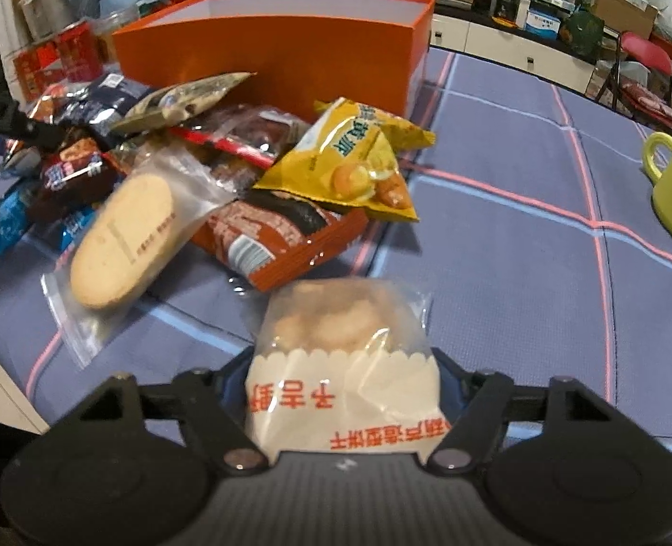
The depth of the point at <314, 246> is 6.2 inches.
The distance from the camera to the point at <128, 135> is 8.2 inches.
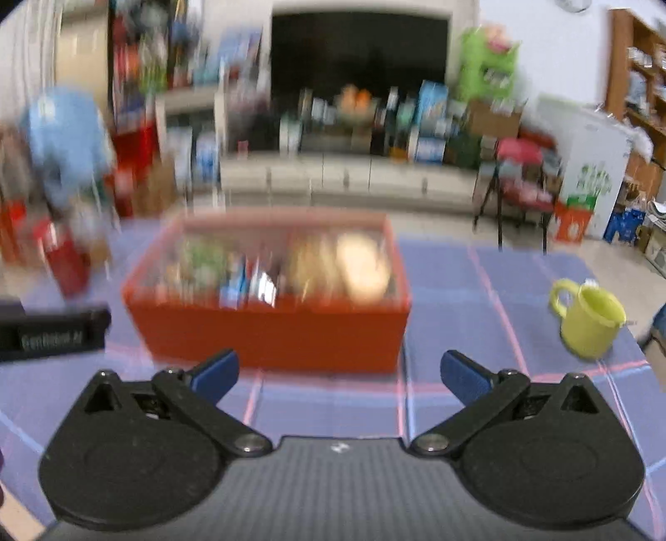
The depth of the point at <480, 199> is 59.6 inches.
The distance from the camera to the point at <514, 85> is 61.6 inches.
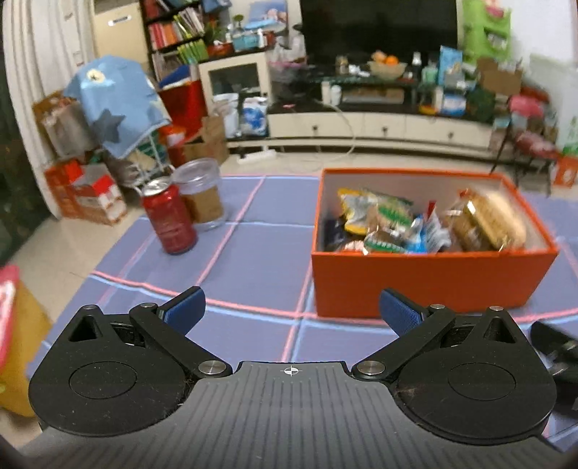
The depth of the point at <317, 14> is 52.3 inches.
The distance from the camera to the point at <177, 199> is 14.7 inches.
